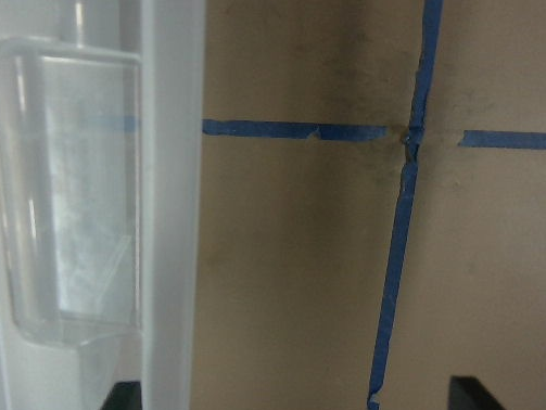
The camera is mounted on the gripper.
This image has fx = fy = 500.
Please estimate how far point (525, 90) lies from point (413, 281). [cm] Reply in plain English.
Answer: The 3D distance between point (525, 90) and point (413, 281) comes to 13.9 cm.
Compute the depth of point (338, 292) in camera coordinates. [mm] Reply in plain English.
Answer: The camera sees point (338, 292) at a depth of 348 mm.
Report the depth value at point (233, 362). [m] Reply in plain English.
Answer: Measured from the camera, point (233, 362) is 0.370 m away.
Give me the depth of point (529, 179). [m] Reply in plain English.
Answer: The estimated depth of point (529, 179) from the camera is 0.317 m.
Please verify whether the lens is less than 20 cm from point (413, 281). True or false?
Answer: False.
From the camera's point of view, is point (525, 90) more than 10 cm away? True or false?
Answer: True.
